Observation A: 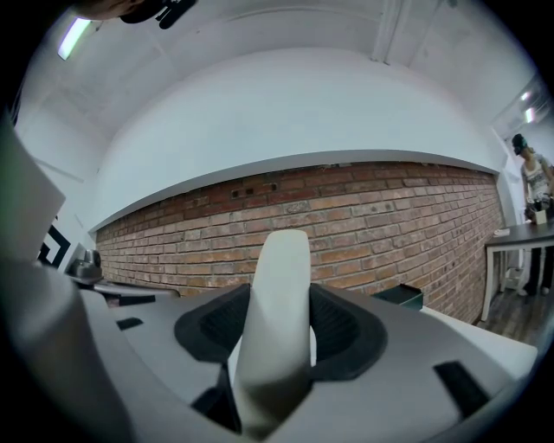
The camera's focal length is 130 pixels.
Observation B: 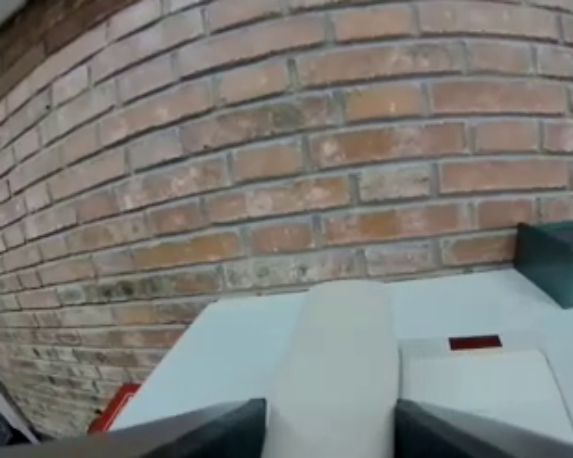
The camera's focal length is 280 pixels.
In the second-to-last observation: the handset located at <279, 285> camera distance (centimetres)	9.5
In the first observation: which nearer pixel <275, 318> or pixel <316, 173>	pixel <275, 318>
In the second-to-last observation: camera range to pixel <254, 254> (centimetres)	56.6
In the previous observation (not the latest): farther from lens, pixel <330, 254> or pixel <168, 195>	pixel <168, 195>
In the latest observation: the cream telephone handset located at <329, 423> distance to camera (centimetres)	8.1
